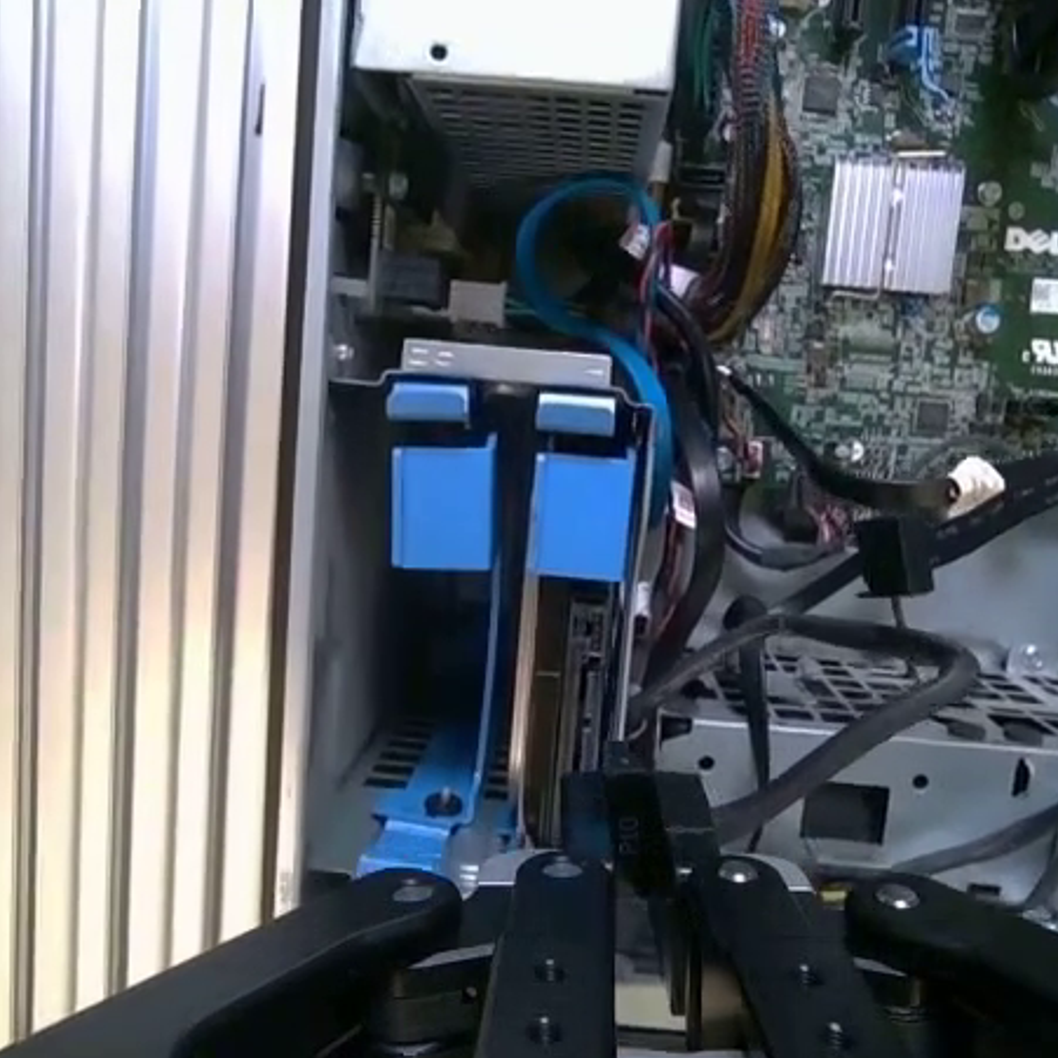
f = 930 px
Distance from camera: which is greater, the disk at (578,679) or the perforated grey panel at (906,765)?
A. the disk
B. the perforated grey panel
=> B.
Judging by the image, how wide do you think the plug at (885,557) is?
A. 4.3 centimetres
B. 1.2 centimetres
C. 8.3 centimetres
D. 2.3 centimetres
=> B.
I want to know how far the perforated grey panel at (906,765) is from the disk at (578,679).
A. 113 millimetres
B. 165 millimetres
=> A.
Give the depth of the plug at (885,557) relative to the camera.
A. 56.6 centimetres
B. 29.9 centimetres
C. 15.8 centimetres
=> C.
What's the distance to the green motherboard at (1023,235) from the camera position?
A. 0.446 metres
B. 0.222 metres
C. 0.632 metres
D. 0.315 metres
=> D.
